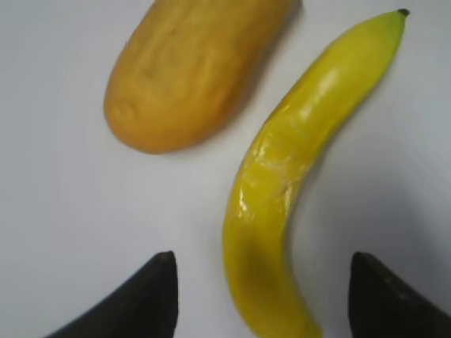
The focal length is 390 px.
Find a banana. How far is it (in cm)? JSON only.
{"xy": [277, 189], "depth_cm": 18.0}
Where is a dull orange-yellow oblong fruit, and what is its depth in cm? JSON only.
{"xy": [190, 70], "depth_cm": 16.1}
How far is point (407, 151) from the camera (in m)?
0.190
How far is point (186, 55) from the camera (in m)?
0.161
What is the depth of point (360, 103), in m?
0.189
